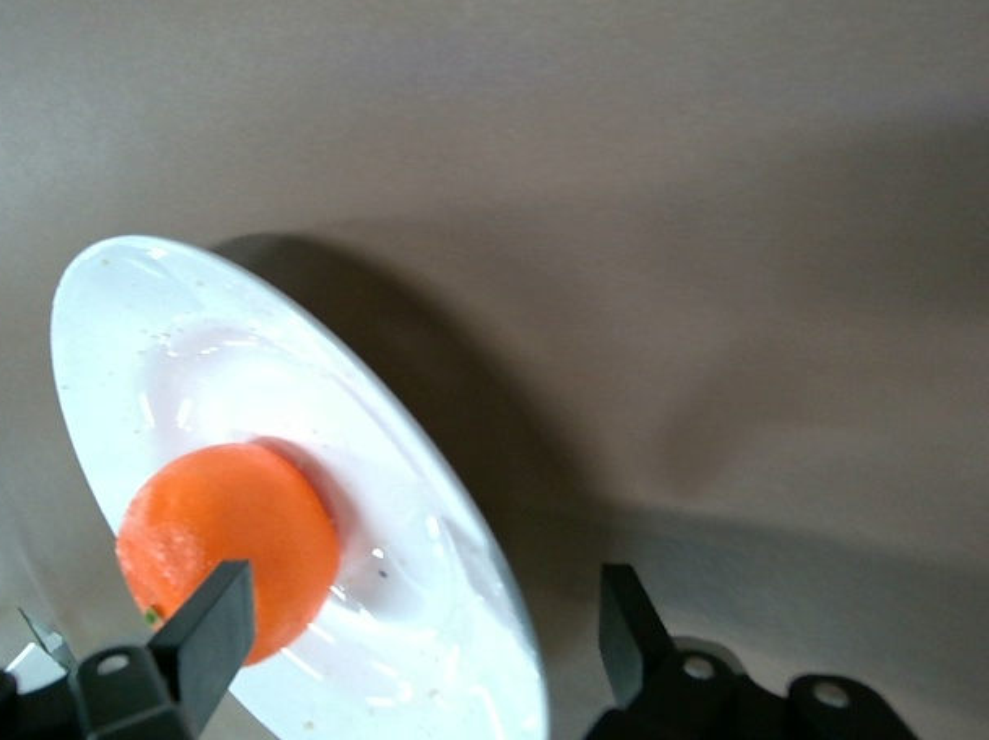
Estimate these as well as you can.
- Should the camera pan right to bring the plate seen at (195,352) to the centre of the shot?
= no
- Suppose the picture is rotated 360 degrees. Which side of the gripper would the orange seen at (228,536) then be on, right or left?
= left
